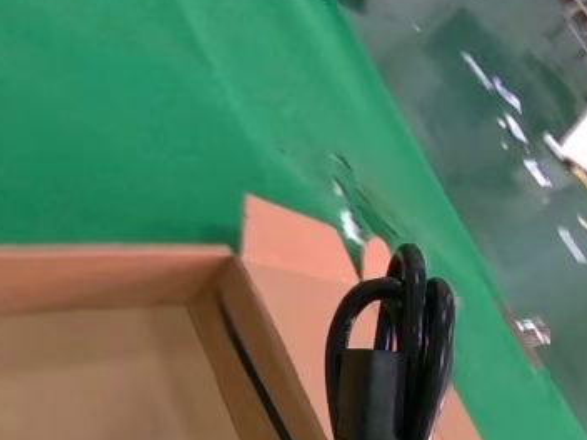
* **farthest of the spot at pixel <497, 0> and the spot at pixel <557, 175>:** the spot at pixel <497, 0>
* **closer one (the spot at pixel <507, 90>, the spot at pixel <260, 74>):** the spot at pixel <260, 74>
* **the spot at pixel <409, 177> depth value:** 0.68 m
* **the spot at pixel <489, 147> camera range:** 2.95 m
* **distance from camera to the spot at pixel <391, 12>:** 3.10 m
